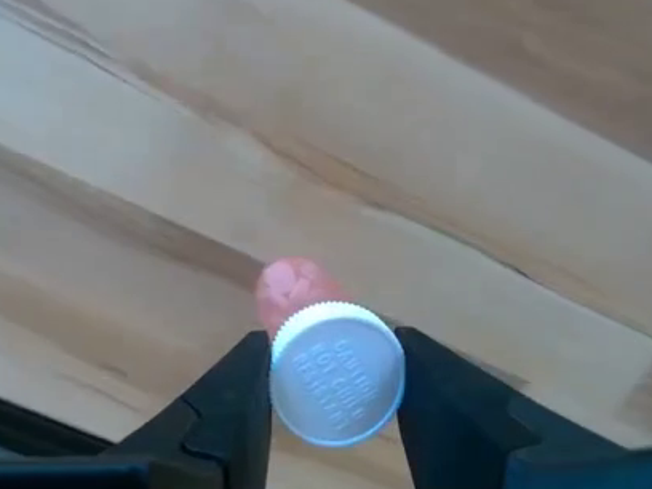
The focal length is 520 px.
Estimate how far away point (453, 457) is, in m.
0.07
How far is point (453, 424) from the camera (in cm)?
7.2
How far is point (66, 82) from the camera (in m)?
0.17
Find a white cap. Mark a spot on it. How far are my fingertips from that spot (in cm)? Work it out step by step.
Where the fingertips would meet: pixel (337, 351), depth ≈ 10.9 cm
White cap: pixel (337, 352), depth ≈ 9.3 cm
Forward = object depth - fingertip depth = 9.3 - 10.9 = -1.6 cm
Right of the fingertips ≈ -0.1 cm
Down from the fingertips ≈ -0.2 cm
Distance = √(forward² + right² + down²) = √((-1.6)² + (-0.1)² + (-0.2)²) = 1.6 cm
